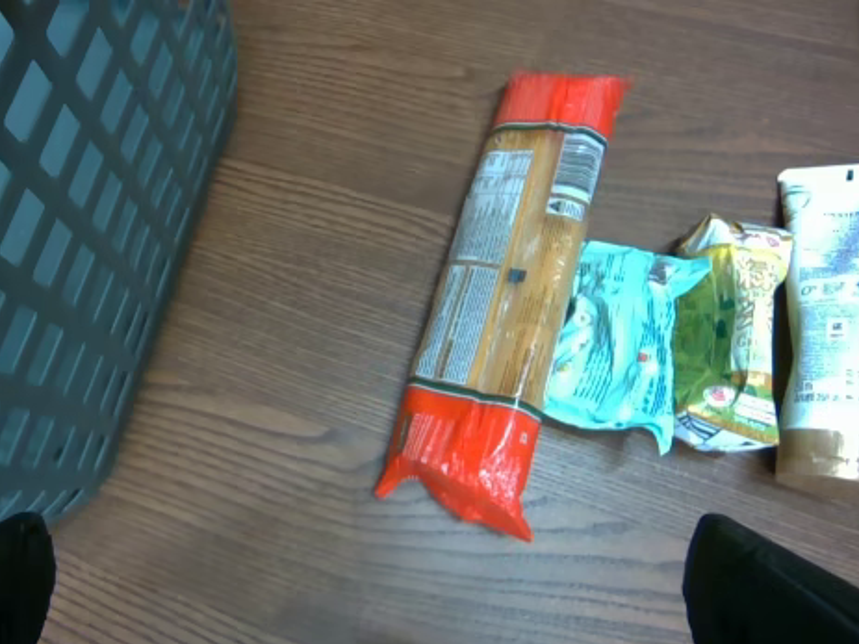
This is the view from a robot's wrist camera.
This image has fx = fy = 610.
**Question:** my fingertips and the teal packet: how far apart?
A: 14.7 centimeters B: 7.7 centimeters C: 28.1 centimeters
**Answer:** C: 28.1 centimeters

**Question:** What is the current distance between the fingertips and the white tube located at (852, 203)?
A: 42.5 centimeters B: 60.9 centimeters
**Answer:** A: 42.5 centimeters

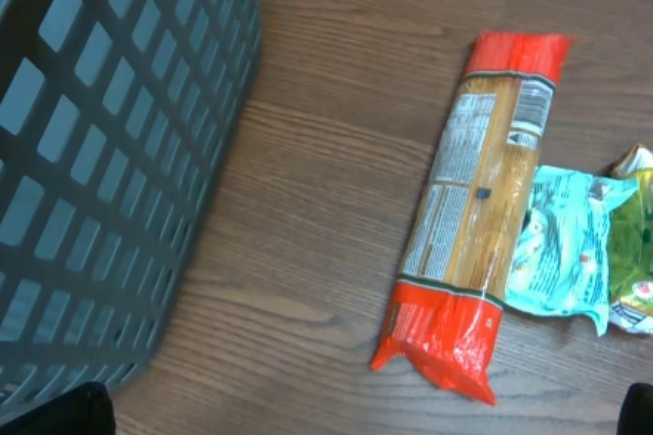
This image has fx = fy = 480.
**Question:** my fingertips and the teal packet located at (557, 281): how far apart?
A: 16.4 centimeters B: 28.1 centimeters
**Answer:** B: 28.1 centimeters

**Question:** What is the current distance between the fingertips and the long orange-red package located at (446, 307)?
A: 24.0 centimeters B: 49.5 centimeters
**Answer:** A: 24.0 centimeters

